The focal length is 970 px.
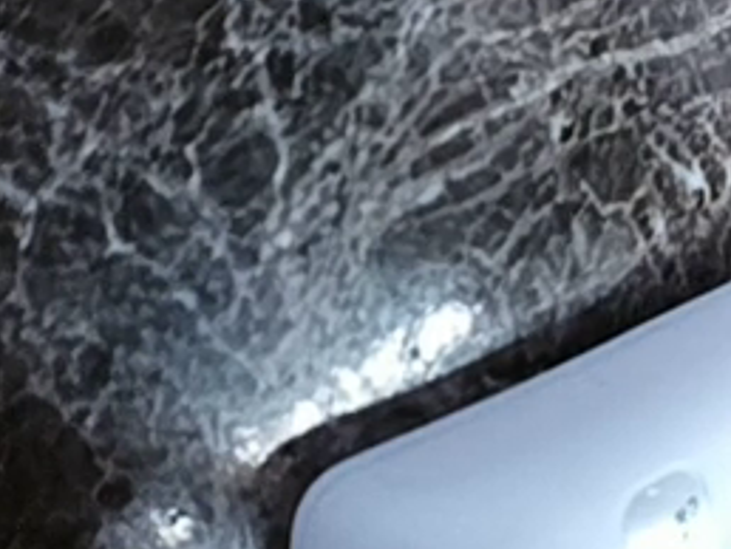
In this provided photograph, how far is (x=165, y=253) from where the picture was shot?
8.8 centimetres

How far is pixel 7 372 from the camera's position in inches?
3.25

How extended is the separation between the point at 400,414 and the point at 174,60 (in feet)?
0.145

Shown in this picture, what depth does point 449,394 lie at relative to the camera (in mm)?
107

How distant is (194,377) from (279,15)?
35 millimetres

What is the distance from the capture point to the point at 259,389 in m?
0.095

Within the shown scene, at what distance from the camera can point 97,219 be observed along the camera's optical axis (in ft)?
0.278

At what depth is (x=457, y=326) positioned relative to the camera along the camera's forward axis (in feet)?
0.348

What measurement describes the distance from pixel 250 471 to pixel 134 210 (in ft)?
0.094

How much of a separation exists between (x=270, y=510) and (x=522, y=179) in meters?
0.045

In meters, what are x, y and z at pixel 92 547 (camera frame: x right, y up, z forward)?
(-0.026, -0.026, 0.089)

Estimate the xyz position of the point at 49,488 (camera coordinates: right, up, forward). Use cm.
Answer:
(-2.9, -2.0, 8.6)

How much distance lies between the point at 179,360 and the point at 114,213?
0.050 ft

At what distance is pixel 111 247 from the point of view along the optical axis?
0.086m

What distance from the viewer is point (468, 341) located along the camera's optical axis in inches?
4.22

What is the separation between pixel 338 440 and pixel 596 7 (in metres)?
0.058

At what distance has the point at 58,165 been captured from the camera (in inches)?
3.24

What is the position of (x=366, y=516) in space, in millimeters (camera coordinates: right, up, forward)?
(0, -23, 92)
